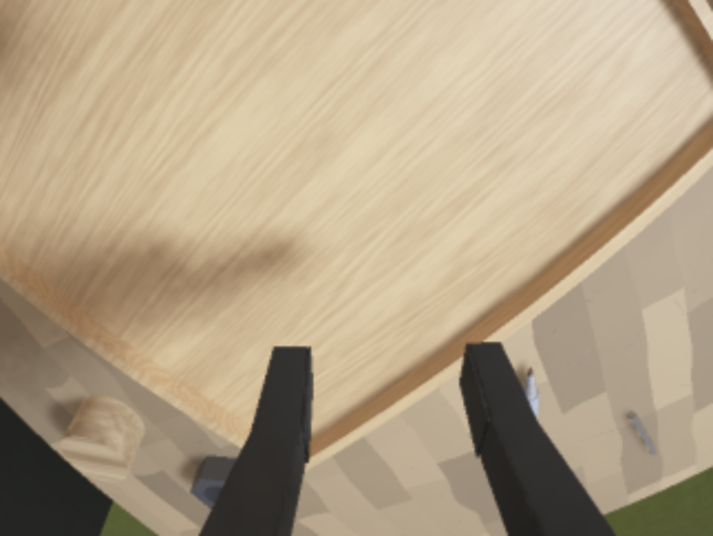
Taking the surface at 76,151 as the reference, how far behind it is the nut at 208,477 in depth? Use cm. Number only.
8.2
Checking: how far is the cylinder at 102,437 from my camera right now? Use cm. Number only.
22.7
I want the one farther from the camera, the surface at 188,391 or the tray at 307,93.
surface at 188,391
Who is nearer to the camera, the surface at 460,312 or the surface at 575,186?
surface at 575,186
